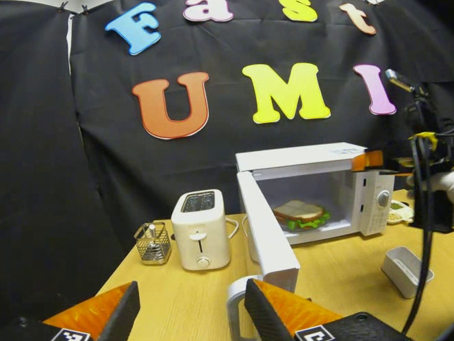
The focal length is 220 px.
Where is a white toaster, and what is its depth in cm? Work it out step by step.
Position in the image: (198, 213)
Edge pixels: (174, 234), (225, 226)
Span in the image = sqrt((225 - 174)^2 + (234 - 226)^2) = 52 px
Physical span: about 11.2 cm
Distance = focal length * physical span / span in the image = 220 * 11.2 / 52 = 47.4 cm
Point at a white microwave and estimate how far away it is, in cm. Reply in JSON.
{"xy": [305, 173], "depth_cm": 42.7}
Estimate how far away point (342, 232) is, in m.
0.464
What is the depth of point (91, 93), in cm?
73.8
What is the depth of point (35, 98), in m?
0.560
